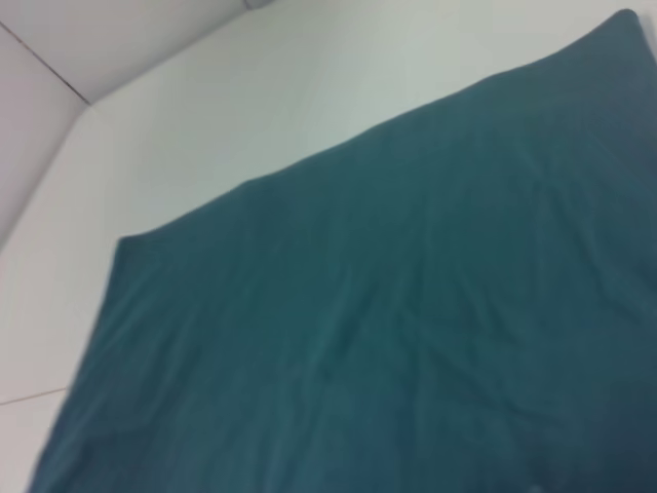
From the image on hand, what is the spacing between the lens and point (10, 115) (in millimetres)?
974

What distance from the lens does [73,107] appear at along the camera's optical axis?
1069 mm

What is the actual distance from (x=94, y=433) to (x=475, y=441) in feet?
1.02

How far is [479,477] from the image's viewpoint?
0.973 ft

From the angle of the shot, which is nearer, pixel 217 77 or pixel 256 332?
pixel 256 332

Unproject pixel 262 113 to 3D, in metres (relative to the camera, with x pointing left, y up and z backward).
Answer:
(0.080, 0.147, -0.681)

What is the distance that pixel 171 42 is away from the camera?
960 mm

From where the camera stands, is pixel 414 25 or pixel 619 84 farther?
pixel 414 25

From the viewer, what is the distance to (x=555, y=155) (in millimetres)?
395

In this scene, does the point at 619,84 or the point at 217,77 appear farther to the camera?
the point at 217,77

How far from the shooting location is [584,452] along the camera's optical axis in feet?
0.91

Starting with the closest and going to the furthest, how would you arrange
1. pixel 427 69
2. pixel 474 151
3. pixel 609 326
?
pixel 609 326 < pixel 474 151 < pixel 427 69

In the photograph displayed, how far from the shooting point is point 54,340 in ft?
2.08

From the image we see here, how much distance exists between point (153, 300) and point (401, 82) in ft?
0.97

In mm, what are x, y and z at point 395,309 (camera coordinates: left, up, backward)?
(-38, -39, -393)

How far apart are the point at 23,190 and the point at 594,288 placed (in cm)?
90.3

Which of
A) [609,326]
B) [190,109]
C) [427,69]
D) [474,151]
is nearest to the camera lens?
[609,326]

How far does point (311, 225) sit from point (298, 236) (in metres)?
0.01

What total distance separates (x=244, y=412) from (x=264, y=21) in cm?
60.5

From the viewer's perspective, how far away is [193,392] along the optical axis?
17.82 inches

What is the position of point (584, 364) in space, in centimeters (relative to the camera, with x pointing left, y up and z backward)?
(-11.8, -5.5, -29.8)

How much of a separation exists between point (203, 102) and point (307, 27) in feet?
0.53

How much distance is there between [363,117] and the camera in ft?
1.82
